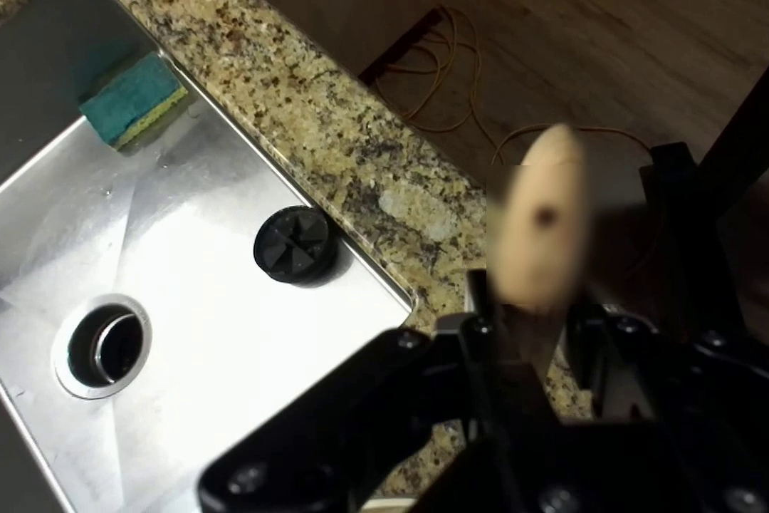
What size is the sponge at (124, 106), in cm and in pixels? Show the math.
Physical size ≈ 11.0 cm
Endpoints: (96, 130), (170, 70)
Apparent size = sqrt((170 - 96)^2 + (130 - 70)^2) = 95 px
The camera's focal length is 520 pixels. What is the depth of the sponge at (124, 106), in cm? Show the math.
Distance = focal length * physical size / apparent size = 520 * 11.0 / 95 = 60.2 cm
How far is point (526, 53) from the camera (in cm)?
135.3
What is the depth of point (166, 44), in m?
0.461
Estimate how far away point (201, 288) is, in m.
0.570
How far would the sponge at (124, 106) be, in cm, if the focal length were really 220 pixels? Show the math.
Distance = focal length * physical size / apparent size = 220 * 11.0 / 95 = 25.5 cm
